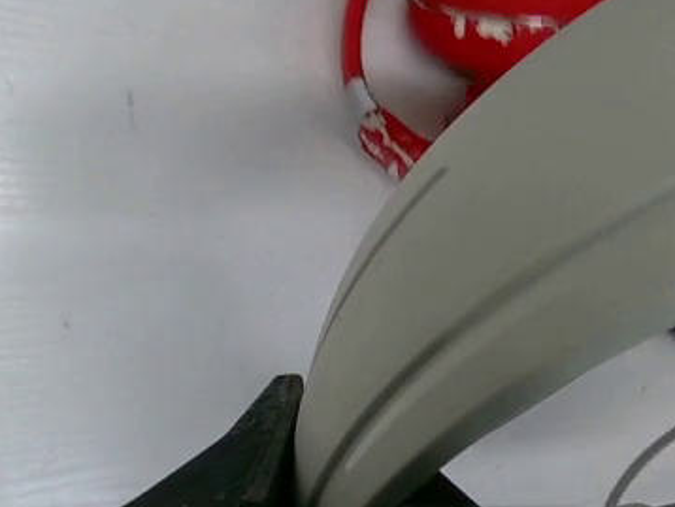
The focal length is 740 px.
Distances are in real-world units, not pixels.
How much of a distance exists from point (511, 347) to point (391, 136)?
23.8 cm

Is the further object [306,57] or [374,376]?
[306,57]

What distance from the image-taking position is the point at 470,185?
0.087m

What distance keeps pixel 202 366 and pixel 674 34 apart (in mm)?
285

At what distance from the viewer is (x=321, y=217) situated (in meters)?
0.347

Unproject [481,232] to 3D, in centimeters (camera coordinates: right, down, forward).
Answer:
(1.6, -0.2, 8.1)

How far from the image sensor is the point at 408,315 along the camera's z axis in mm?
86

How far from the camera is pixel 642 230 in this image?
0.066 meters

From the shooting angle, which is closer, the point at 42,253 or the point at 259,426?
the point at 259,426

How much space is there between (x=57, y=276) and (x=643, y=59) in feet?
0.906

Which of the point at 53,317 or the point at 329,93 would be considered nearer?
the point at 53,317

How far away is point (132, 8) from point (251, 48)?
5.0 cm

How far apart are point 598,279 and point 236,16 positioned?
0.283 m

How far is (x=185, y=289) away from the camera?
32.8cm

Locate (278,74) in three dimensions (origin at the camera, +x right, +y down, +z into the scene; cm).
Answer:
(-2.6, -7.8, 33.3)

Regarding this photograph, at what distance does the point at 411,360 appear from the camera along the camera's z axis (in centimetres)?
8.1

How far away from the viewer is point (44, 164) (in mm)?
303

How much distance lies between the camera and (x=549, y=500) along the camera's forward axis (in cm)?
41.8

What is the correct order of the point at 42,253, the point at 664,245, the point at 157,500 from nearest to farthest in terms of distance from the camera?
the point at 664,245, the point at 157,500, the point at 42,253

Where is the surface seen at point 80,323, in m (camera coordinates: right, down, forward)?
(-0.109, 0.030, 0.314)

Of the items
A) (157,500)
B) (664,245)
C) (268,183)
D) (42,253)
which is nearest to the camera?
(664,245)

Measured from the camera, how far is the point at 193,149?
32.3cm

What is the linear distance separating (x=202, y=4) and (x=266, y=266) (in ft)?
0.374
